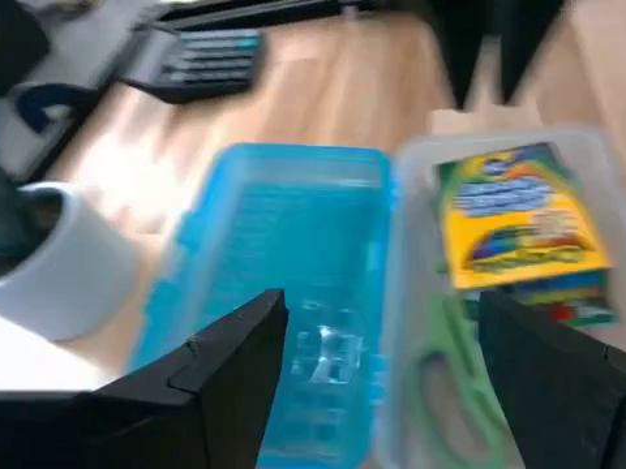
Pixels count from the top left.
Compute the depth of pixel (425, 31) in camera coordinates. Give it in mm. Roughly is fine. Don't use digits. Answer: four hundred sixty-eight millimetres
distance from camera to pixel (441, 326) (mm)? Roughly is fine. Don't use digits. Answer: two hundred thirty-six millimetres
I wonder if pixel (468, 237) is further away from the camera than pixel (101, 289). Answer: no
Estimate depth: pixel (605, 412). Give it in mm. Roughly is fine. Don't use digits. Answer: fifty-eight millimetres
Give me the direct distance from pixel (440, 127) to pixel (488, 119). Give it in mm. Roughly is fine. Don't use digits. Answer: forty-one millimetres
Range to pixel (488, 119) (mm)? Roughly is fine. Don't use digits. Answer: three hundred fifty-three millimetres
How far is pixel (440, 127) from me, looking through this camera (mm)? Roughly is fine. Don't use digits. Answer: three hundred sixty-four millimetres
